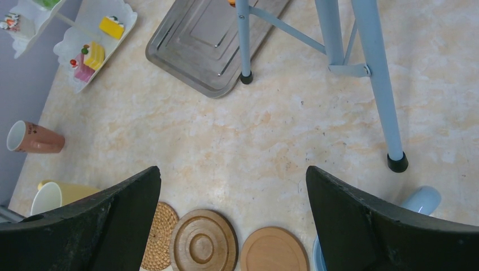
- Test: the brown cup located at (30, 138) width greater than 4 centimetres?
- yes
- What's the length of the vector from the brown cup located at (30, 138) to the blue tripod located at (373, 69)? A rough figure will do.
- 65 centimetres
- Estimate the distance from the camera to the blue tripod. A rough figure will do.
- 18 centimetres
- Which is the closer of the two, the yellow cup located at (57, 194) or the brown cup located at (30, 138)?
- the yellow cup
